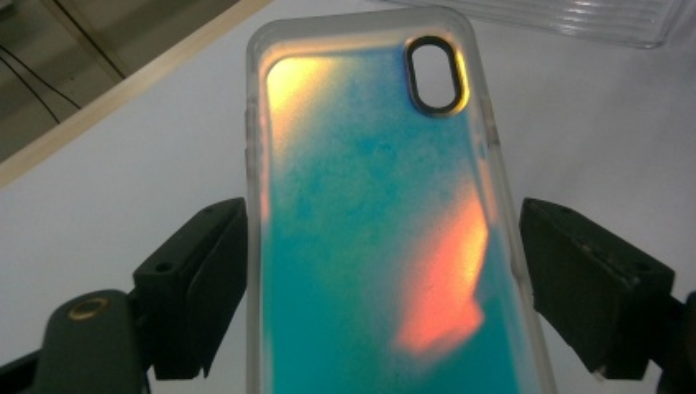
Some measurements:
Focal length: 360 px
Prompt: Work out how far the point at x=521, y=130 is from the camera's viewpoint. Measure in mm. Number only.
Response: 210

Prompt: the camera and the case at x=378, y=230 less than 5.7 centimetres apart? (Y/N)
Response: N

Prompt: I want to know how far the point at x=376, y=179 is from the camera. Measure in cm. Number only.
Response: 9.4

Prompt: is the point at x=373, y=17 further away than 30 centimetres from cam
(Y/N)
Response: N

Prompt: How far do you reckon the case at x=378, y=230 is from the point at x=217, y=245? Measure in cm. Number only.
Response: 3.8

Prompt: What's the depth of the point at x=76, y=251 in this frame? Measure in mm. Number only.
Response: 239

